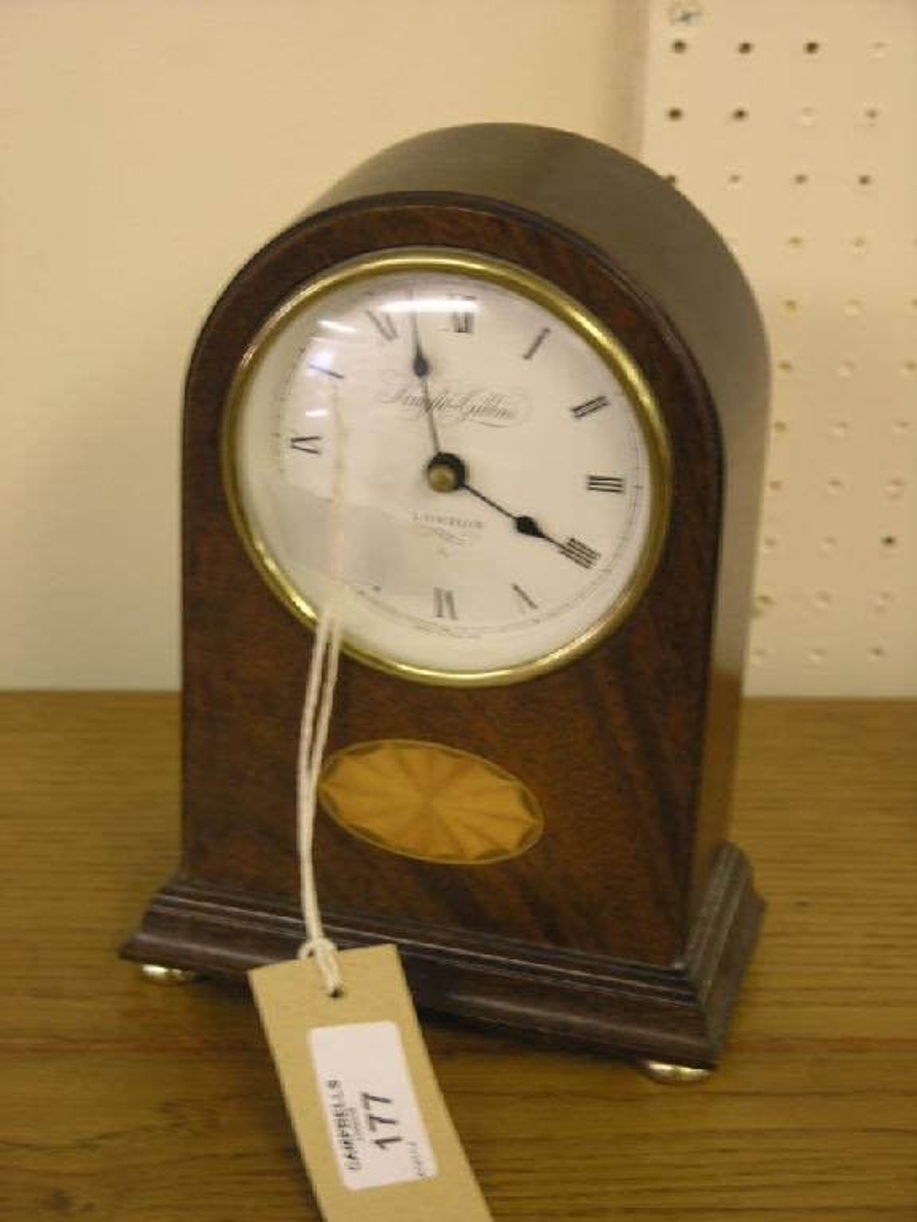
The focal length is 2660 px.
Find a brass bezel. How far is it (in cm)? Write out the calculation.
Position in the image: (559, 311)
Endpoints: (285, 301), (639, 594)
Apparent size = sqrt((639 - 285)^2 + (594 - 301)^2) = 460 px
Physical size: about 10.7 cm
Distance = focal length * physical size / apparent size = 2660 * 10.7 / 460 = 61.9 cm
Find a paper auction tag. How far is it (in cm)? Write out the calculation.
Position in the image: (363, 1092)
Endpoints: (303, 961), (424, 1219)
Apparent size = sqrt((424 - 303)^2 + (1219 - 961)^2) = 285 px
Physical size: about 6.7 cm
Distance = focal length * physical size / apparent size = 2660 * 6.7 / 285 = 62.5 cm
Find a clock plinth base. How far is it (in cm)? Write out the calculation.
Position in the image: (495, 965)
Endpoints: (137, 931), (734, 988)
Apparent size = sqrt((734 - 137)^2 + (988 - 931)^2) = 600 px
Physical size: about 14.9 cm
Distance = focal length * physical size / apparent size = 2660 * 14.9 / 600 = 66.1 cm
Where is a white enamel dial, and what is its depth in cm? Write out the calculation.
Position in the image: (449, 465)
Endpoints: (268, 325), (631, 605)
Apparent size = sqrt((631 - 268)^2 + (605 - 325)^2) = 458 px
Physical size: about 10.9 cm
Distance = focal length * physical size / apparent size = 2660 * 10.9 / 458 = 63.3 cm
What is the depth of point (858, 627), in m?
0.874
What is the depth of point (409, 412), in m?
0.635
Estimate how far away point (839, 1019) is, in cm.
67.8
